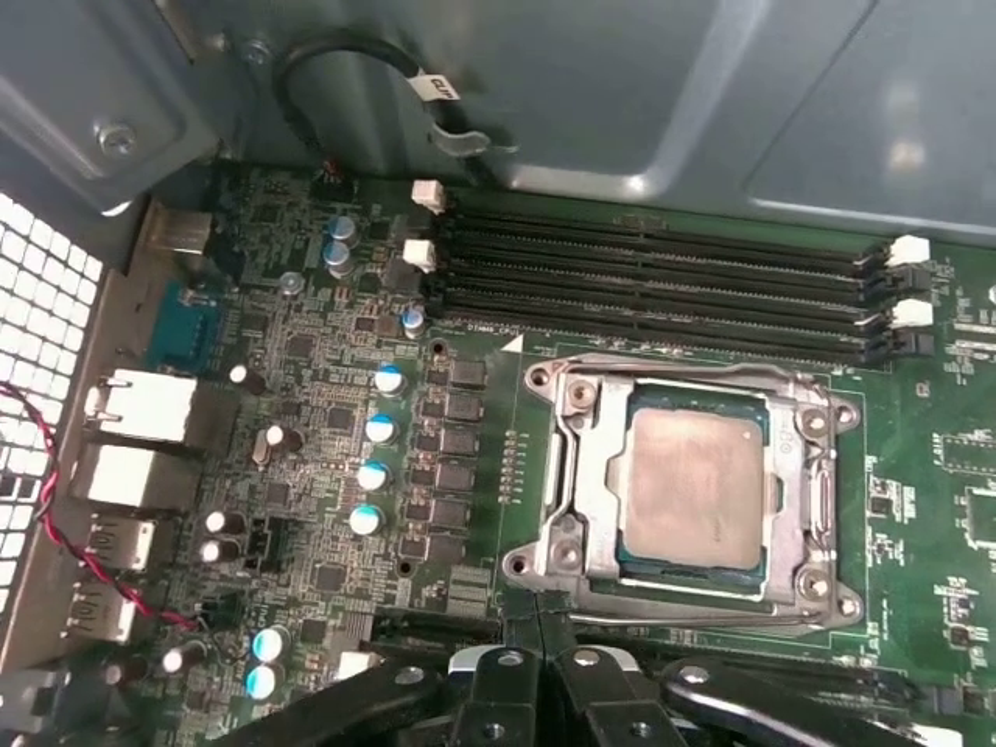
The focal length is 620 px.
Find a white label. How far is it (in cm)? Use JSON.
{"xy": [430, 86], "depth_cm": 16.5}
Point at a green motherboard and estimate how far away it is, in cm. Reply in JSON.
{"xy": [918, 462], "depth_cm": 18.5}
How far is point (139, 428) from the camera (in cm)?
15.6
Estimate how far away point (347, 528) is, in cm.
17.9
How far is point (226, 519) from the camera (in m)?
0.169
